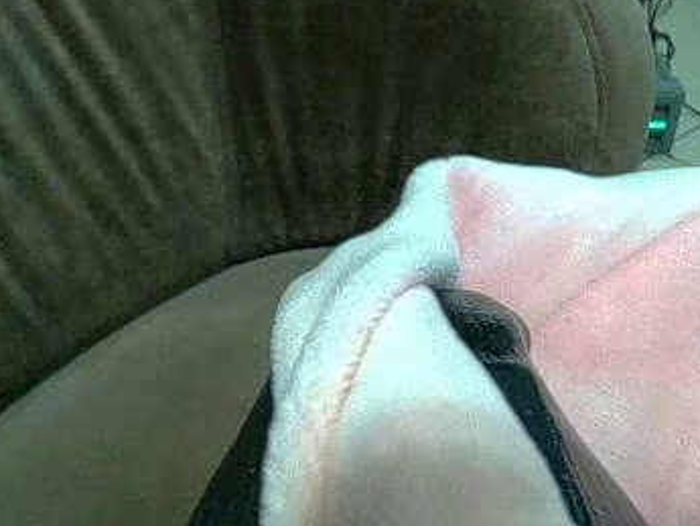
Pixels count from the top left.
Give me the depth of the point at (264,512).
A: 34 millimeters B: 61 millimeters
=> B
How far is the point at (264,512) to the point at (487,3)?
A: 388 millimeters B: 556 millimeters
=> B
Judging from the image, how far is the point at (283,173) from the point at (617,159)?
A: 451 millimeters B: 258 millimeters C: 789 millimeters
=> B
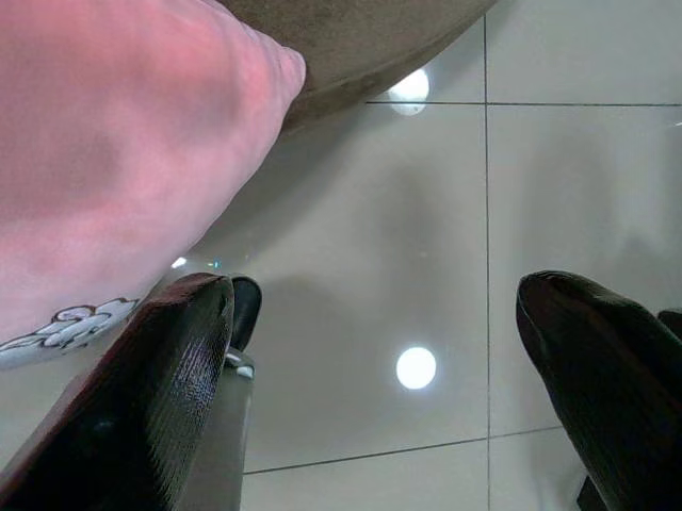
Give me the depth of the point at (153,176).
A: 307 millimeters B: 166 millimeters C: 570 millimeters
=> B
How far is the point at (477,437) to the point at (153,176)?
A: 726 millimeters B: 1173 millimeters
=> A
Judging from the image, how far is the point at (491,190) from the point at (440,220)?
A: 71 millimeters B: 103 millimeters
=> B
